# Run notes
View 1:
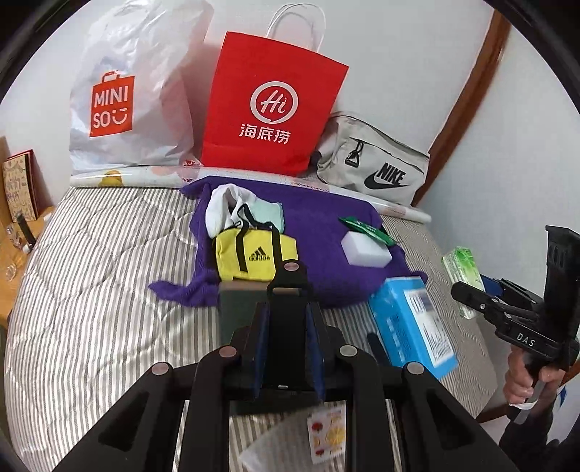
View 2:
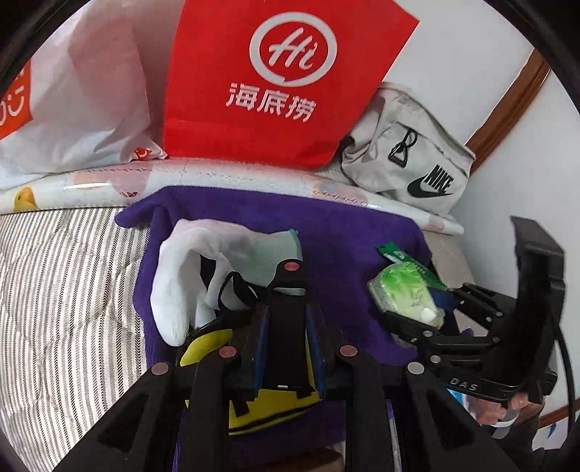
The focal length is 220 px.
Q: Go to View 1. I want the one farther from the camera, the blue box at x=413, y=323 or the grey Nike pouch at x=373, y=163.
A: The grey Nike pouch.
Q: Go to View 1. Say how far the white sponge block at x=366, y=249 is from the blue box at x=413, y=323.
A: 142 millimetres.
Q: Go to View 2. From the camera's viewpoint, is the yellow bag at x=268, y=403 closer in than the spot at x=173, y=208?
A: Yes.
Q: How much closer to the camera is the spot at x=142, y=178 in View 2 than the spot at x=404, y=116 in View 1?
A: 351 millimetres.
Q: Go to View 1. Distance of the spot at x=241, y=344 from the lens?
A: 83 millimetres.
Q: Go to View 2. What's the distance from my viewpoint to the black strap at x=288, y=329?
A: 111 millimetres.
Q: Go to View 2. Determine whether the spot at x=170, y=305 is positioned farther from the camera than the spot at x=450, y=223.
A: No.
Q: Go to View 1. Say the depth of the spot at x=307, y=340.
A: 107 millimetres.
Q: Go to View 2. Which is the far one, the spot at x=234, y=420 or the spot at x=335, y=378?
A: The spot at x=234, y=420.
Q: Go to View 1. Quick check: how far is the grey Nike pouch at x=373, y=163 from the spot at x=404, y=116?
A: 264 millimetres.
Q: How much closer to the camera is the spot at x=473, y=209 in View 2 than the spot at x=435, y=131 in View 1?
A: 77 millimetres.
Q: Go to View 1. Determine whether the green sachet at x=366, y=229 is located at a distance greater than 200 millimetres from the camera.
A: Yes.
